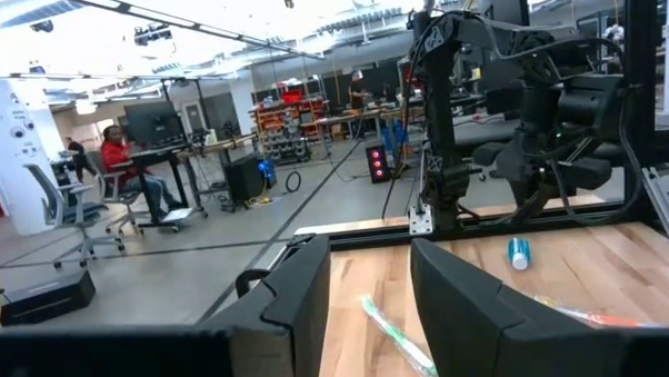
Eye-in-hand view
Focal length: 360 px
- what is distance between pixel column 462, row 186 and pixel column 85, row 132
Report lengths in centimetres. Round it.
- 515 cm
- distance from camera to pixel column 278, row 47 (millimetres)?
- 4677 mm
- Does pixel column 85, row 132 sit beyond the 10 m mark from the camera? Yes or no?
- No
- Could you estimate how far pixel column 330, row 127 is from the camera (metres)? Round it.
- 4.87 m
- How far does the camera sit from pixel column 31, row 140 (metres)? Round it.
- 3.61 m
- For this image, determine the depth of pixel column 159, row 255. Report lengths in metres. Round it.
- 2.83 m
